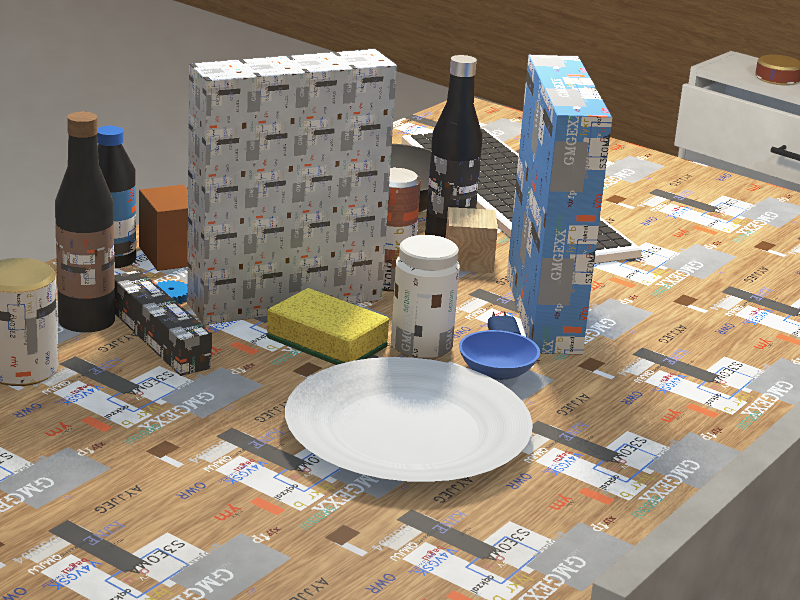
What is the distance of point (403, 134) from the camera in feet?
7.789

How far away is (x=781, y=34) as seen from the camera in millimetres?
4407

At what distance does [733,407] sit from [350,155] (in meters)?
0.481

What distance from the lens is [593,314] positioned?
74.21 inches

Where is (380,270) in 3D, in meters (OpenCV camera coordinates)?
(-0.022, -0.033, 1.867)

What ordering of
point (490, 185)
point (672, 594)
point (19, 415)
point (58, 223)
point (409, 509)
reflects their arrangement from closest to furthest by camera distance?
point (672, 594) → point (409, 509) → point (19, 415) → point (58, 223) → point (490, 185)

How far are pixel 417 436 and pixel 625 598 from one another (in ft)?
2.381

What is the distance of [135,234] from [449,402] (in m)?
0.469

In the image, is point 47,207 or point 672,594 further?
point 47,207

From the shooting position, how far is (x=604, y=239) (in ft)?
6.681

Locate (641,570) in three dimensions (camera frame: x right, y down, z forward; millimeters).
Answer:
(132, 148, 914)

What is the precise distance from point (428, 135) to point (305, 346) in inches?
25.72

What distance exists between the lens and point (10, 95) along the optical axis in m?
4.873

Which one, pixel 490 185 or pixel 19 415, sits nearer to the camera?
pixel 19 415

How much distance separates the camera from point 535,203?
178.3cm

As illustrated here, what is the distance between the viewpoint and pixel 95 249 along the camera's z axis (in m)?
1.731

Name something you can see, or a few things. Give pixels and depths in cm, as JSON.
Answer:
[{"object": "bottle", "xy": [84, 234], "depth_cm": 171.9}]

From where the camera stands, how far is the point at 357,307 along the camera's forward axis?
1.783 meters
